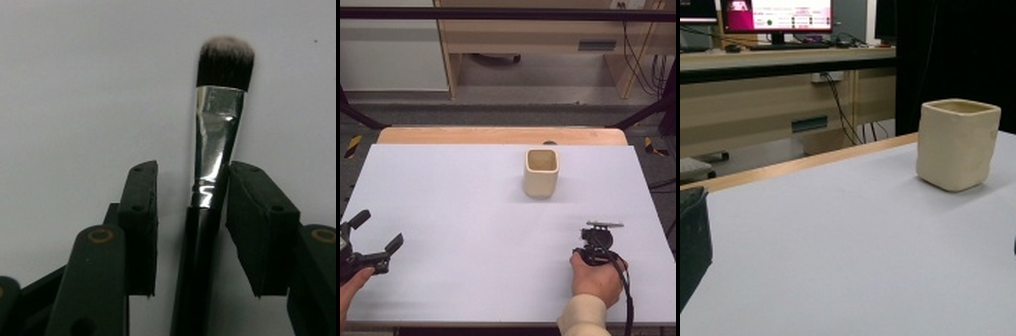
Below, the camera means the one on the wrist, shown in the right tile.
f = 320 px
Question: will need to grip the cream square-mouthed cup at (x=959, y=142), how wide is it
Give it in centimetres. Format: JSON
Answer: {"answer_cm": 9.8}

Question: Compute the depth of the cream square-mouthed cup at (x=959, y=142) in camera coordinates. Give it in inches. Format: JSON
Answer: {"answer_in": 15.8}

